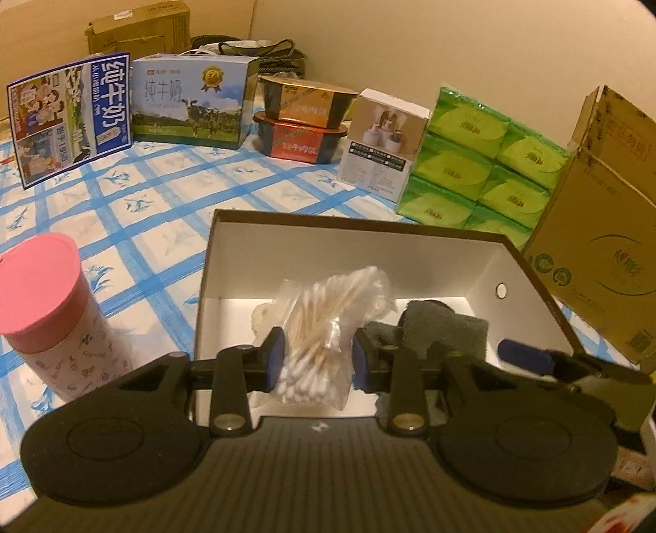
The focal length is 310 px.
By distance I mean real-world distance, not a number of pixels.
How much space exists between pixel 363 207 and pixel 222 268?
0.321 meters

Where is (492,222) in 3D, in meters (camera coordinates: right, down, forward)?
(0.316, -0.070, 0.496)

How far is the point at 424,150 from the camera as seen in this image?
47.9 cm

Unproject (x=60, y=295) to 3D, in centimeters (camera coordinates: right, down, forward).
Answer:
(-15.6, 2.1, 13.3)

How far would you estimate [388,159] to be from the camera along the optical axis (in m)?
0.543

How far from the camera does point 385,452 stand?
50mm

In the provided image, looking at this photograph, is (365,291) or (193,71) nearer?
(365,291)

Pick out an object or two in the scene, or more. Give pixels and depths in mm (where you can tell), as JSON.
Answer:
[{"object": "upright blue milk carton", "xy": [69, 119]}, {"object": "cow-printed milk box", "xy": [192, 102], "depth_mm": 549}]

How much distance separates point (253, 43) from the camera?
109.0 cm

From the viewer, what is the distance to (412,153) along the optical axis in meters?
0.521

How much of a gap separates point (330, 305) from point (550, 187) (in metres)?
0.514

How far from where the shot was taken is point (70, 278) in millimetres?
144

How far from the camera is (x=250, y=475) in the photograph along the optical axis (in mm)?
43

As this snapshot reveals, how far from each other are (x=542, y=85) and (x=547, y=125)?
0.138 metres

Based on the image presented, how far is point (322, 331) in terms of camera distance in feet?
0.463

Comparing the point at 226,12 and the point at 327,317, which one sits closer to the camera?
the point at 327,317

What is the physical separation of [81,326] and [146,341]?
0.373 ft

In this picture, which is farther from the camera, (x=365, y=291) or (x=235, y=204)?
(x=235, y=204)
